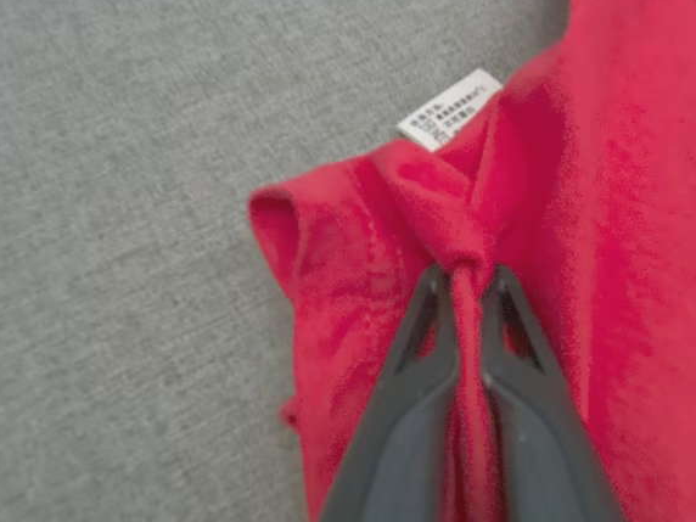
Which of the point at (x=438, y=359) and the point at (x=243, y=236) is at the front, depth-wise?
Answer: The point at (x=438, y=359)
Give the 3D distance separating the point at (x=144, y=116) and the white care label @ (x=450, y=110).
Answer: 0.065 m
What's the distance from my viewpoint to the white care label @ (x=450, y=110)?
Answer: 0.130 m
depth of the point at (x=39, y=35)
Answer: 0.150 m
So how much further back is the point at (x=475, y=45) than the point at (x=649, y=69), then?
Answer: 0.031 m
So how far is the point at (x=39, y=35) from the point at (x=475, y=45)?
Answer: 0.100 m
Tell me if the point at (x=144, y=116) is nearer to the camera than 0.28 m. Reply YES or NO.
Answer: YES
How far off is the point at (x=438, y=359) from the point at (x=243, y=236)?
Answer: 0.054 m
